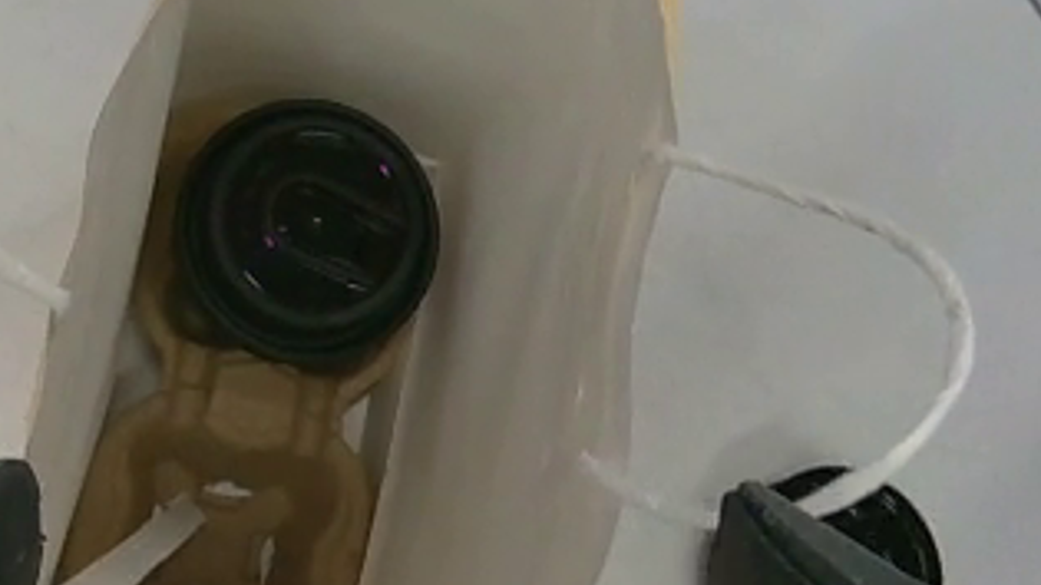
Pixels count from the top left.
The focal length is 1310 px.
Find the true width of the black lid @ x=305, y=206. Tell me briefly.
Roughly 85mm.
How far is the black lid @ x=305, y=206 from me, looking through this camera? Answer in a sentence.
It's 428mm away.
